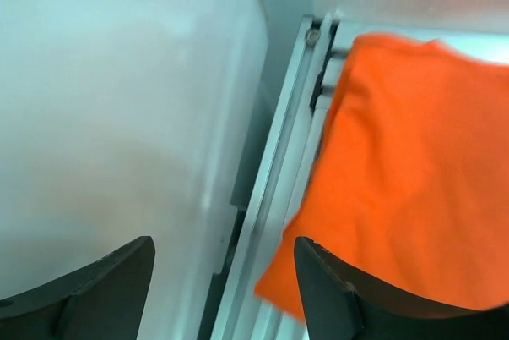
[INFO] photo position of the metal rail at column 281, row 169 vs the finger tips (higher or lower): Higher
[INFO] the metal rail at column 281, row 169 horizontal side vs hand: Right
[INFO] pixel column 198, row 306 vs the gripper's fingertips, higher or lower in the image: Lower
